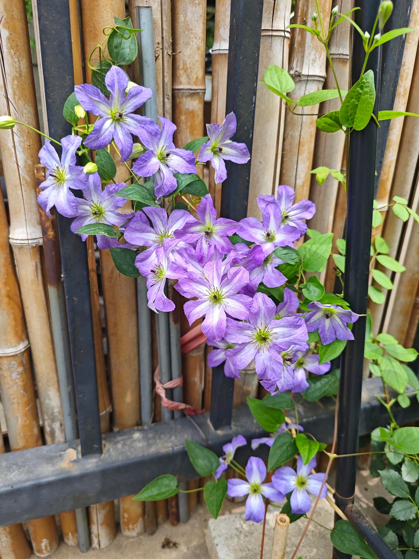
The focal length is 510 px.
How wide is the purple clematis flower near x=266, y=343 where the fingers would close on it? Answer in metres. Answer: 0.075
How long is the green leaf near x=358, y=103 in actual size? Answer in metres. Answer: 0.051
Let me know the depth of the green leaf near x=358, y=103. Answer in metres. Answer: 0.430
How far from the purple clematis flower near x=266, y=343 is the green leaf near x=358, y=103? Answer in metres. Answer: 0.222
